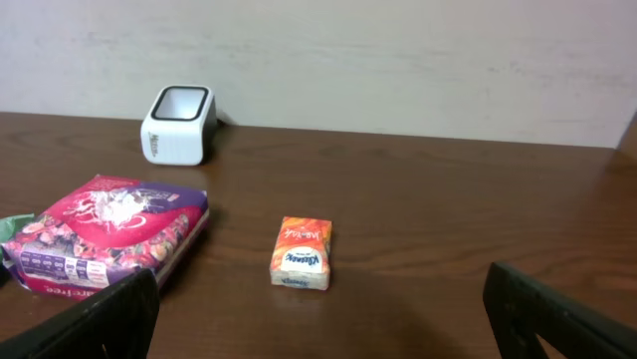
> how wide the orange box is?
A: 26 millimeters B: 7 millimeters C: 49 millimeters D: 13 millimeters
C
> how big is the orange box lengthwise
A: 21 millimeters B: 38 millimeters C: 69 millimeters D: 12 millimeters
C
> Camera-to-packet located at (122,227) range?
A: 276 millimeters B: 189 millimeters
A
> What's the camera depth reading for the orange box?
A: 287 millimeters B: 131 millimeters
A
